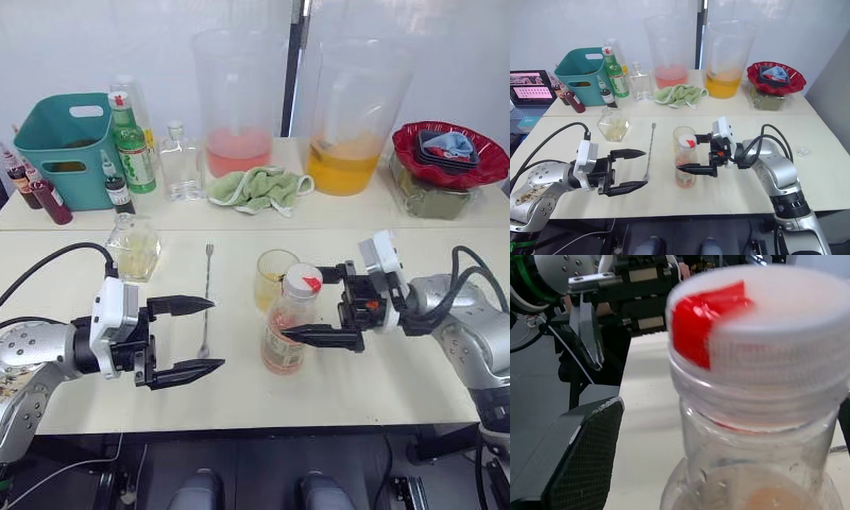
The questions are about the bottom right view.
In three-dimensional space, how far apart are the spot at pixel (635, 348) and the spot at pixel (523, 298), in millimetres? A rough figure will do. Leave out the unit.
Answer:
161
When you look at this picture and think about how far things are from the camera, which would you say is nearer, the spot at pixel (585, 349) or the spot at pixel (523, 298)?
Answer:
spot at pixel (585, 349)
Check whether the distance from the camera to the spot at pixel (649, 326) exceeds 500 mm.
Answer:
no
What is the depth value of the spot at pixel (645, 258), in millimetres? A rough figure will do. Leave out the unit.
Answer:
208
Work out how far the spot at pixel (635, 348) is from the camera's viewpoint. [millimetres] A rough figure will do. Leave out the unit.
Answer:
448
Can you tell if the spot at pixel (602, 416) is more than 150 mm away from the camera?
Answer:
no
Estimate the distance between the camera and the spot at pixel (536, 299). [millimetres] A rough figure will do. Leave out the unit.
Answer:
333
